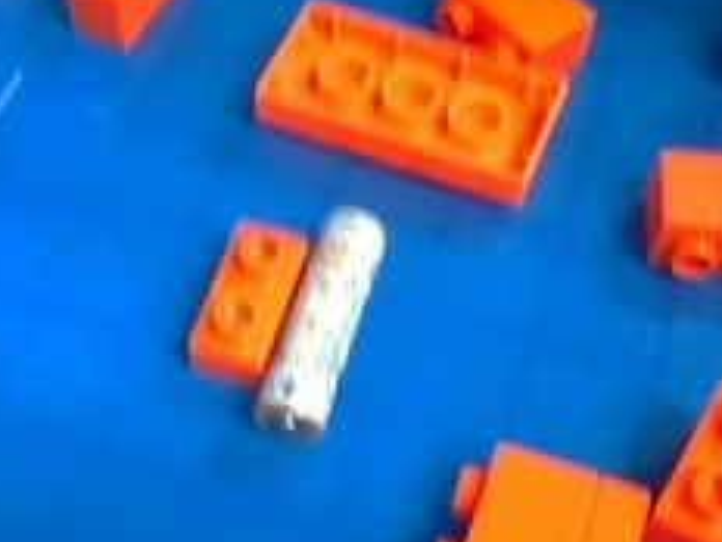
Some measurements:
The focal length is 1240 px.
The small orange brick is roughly fifteen millimetres across.
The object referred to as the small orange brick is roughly thirty millimetres long.
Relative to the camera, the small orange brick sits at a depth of two hundred twenty-five millimetres.
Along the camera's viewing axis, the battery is two hundred twenty-three millimetres out.
